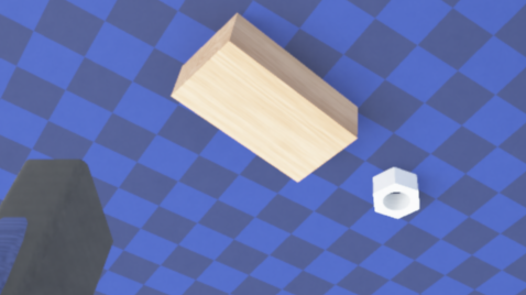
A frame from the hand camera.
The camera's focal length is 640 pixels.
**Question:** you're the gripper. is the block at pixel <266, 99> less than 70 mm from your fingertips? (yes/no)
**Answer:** no

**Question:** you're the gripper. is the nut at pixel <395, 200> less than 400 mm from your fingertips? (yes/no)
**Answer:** yes

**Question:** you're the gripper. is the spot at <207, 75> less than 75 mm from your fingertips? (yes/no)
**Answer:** no

